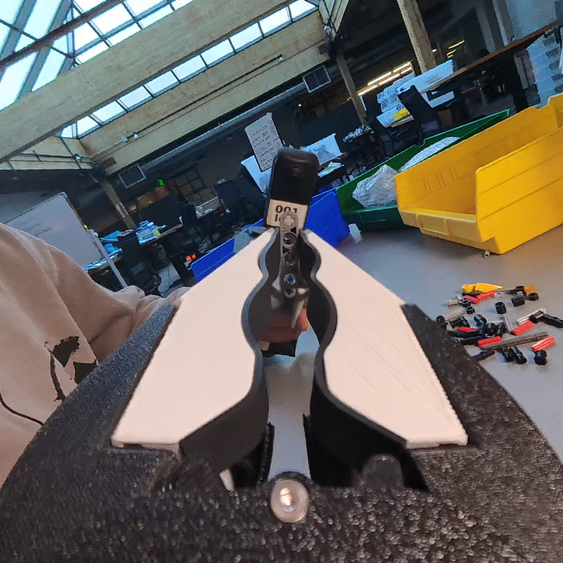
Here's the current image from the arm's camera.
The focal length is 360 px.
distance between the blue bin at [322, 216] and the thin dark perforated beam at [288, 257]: 57 centimeters
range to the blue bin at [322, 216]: 70 centimeters
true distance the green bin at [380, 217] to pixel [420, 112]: 338 centimeters
